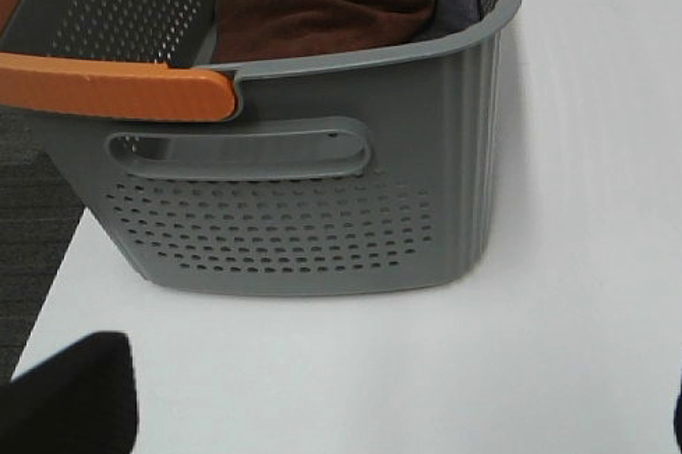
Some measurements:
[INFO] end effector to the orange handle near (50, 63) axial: 0.182 metres
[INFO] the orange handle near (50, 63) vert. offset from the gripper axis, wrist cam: 0.024 metres up
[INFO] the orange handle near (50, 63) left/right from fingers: 0.142 metres to the left
